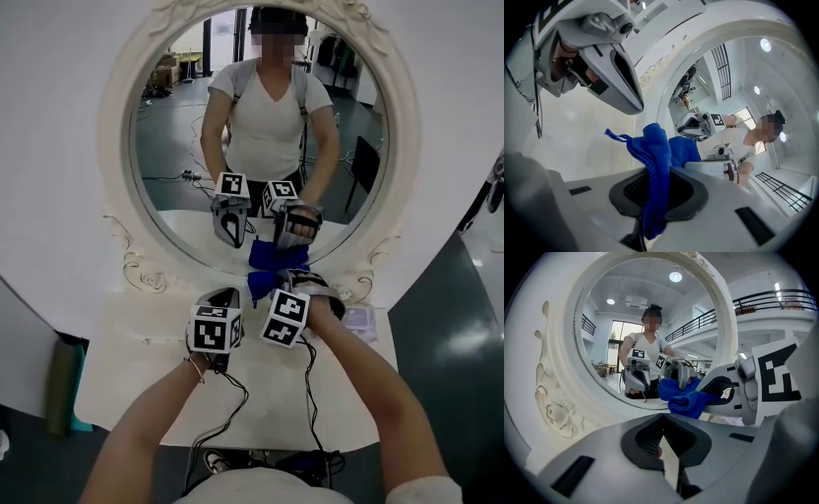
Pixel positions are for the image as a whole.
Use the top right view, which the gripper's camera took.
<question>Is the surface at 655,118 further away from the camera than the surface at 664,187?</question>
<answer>yes</answer>
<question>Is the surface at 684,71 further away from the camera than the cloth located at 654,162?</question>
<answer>yes</answer>
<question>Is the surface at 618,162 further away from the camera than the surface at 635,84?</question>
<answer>yes</answer>
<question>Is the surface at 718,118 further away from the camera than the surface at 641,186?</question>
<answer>yes</answer>
